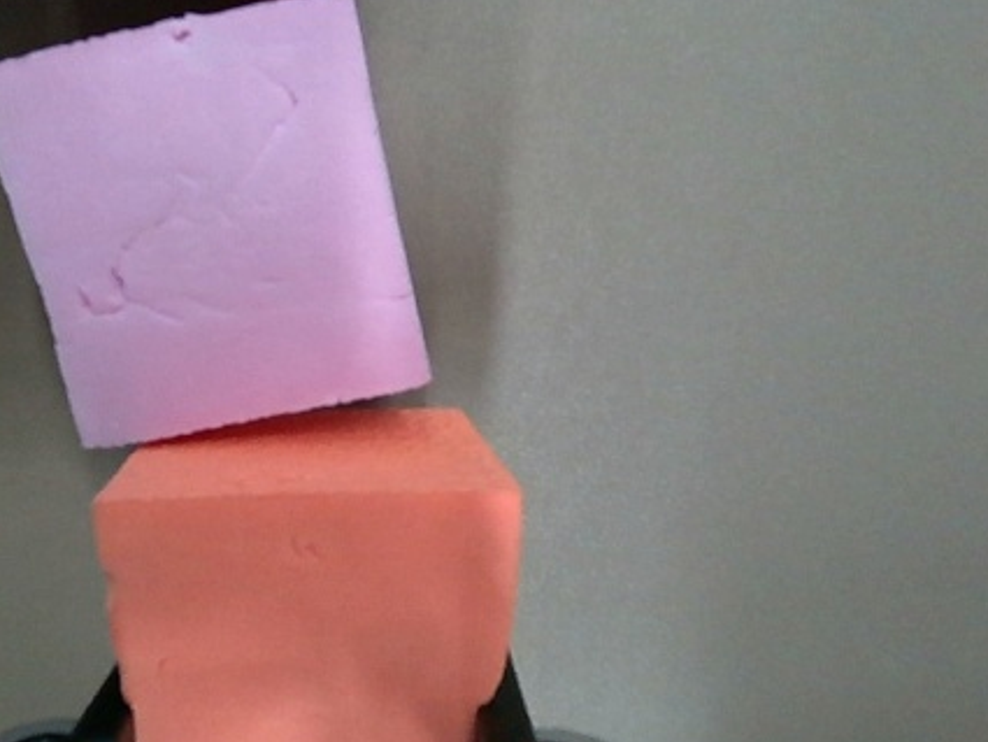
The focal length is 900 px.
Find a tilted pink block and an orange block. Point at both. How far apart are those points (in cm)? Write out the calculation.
Tilted pink block: at (208, 245), depth ≈ 14.0 cm
Orange block: at (308, 617), depth ≈ 12.4 cm
Difference across the image ≈ 5.6 cm
Depth difference = 14.0 - 12.4 = 1.6 cm
Distance = √(difference across the image² + depth difference²) = √(5.6² + 1.6²) = 5.8 cm
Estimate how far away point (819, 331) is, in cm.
20.3
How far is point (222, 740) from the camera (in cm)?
12.7
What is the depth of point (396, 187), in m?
0.20
